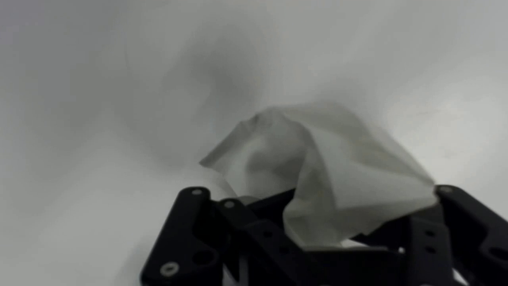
Grasp planning: width of the white napkin?

82 mm or so.

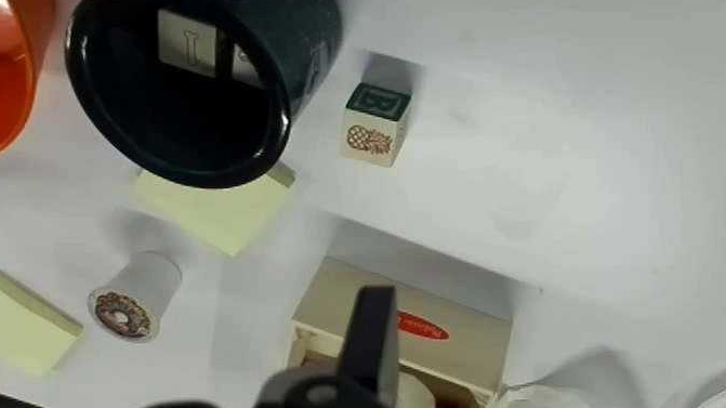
Grasp planning: width of the wooden cube at 378,106?

33 mm or so.

